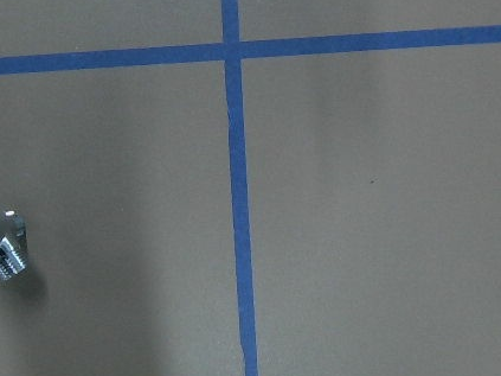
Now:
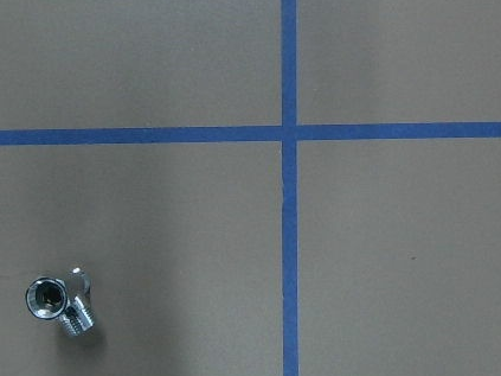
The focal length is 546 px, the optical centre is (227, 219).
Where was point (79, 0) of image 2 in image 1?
out of view
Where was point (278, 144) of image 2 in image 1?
[221, 63]
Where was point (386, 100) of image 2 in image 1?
[337, 9]
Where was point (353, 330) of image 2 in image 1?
[311, 263]
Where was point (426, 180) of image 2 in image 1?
[384, 96]
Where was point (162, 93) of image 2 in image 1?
[90, 12]
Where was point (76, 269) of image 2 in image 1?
[9, 212]
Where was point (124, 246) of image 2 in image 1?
[60, 184]
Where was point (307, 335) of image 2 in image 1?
[262, 270]
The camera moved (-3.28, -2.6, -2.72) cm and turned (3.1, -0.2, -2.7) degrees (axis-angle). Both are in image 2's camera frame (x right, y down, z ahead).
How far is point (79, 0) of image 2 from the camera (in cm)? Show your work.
Same point in image 1: out of view, so can't triangulate
Estimated depth ~ 36.2 cm
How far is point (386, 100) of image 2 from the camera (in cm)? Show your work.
Same point in image 1: (337, 9)
Lens distortion: small
Without the rotation = (337, 9) rotated by (-3.1, 0.2, 2.7) degrees = (346, 47)
Disparity in y = 47 - 100 = -53 px
Pixels from centre = 47 - 219 = -172 px
Depth = (focal length * move down - pixels from centre * move ahead) / disparity = (546 * (-2.6) - (-172) * (-2.72)) / (-53) = (-1419.6 - 467.84) / (-53) = -1887.44 / (-53) = 35.6 cm
